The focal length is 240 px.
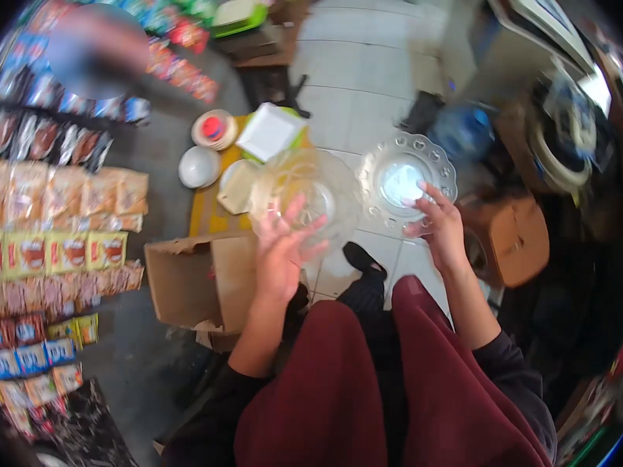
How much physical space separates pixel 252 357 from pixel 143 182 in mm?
536

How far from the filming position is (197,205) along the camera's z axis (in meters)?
0.979

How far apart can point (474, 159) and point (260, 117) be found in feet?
3.281

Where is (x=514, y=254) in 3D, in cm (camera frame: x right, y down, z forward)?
(76.1, 7.0, 65.7)

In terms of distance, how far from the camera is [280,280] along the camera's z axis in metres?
0.292

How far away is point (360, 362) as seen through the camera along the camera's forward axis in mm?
243

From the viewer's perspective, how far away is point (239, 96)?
3.411 feet

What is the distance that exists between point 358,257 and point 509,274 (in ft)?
2.544

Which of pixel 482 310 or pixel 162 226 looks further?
pixel 162 226

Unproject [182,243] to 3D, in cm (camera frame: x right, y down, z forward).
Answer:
(-32.6, 2.3, 54.3)

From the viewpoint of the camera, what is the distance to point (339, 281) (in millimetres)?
1267

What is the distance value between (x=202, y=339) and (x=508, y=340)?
131.6 centimetres

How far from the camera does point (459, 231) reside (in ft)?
0.946

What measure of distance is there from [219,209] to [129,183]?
44.8cm

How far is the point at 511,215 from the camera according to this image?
2.035 ft

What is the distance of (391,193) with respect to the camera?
1.108 ft

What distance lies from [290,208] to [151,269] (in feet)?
1.717

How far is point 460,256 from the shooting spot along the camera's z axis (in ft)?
0.912

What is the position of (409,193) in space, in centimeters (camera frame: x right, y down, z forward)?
(15.0, -6.2, 34.1)
